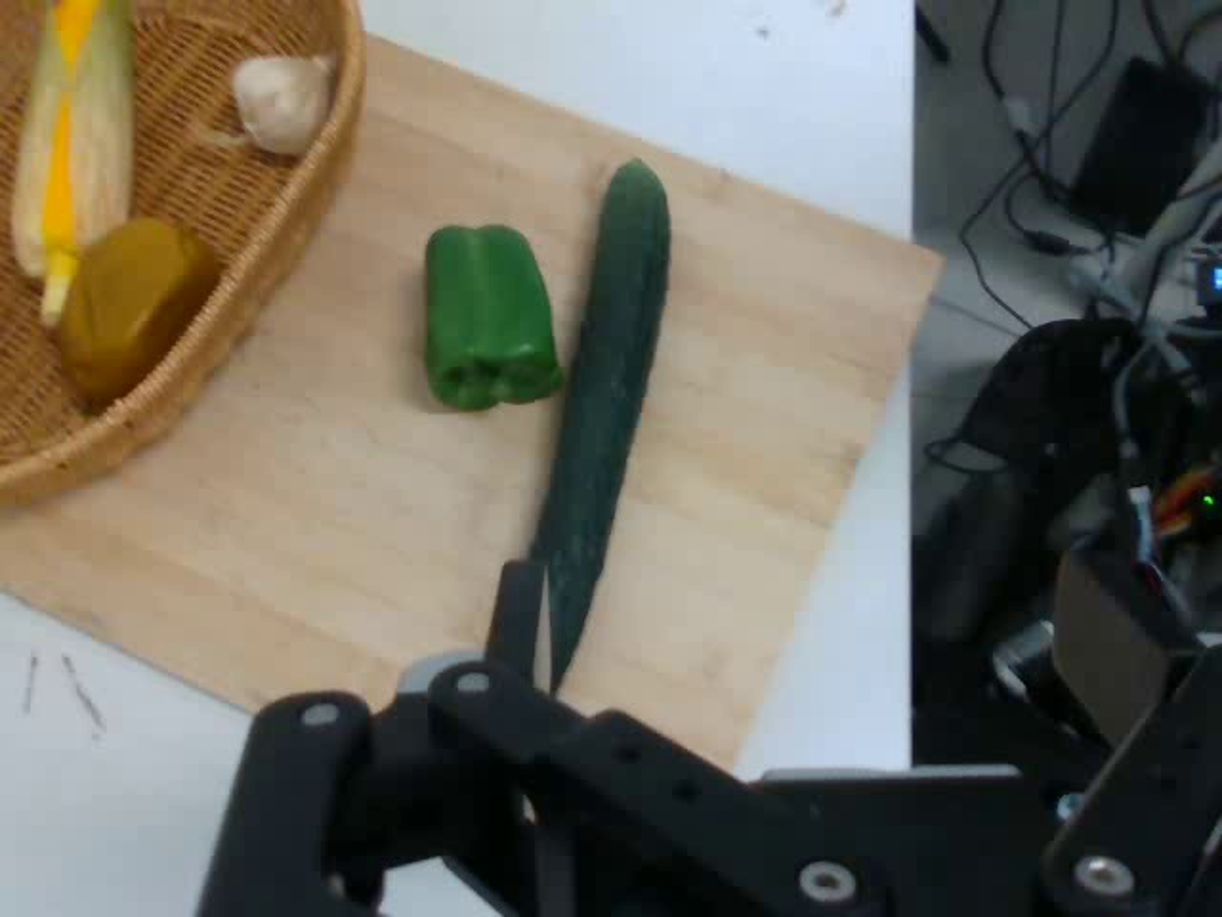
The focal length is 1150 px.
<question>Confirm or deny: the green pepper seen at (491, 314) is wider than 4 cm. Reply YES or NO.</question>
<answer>YES.</answer>
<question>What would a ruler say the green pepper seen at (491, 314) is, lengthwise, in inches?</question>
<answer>3.3 in.</answer>
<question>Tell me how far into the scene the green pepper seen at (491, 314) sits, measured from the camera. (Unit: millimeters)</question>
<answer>531 mm.</answer>
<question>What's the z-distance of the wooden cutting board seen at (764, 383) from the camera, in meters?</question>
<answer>0.588 m.</answer>
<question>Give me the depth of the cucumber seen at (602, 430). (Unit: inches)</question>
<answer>21.3 in.</answer>
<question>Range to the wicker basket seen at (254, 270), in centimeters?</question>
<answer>53.1 cm.</answer>
